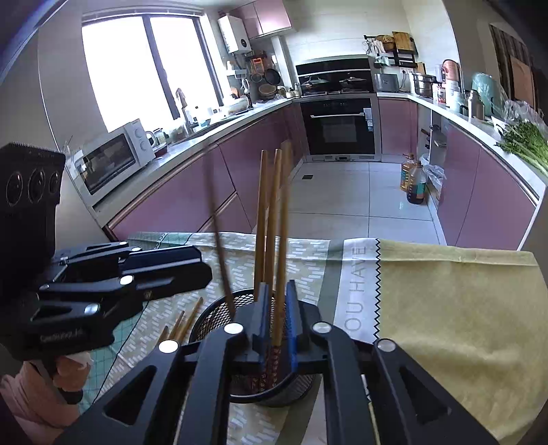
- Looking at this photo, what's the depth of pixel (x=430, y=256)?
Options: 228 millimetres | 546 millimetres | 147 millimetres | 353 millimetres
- 228 millimetres
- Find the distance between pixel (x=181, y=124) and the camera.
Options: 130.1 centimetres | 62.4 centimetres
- 130.1 centimetres
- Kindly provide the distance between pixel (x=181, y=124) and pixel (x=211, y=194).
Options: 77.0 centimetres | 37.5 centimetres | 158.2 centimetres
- 77.0 centimetres
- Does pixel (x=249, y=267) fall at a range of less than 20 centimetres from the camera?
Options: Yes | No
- No
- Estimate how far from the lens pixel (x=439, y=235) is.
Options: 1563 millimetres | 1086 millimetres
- 1086 millimetres
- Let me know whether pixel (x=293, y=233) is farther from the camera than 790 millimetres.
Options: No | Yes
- Yes
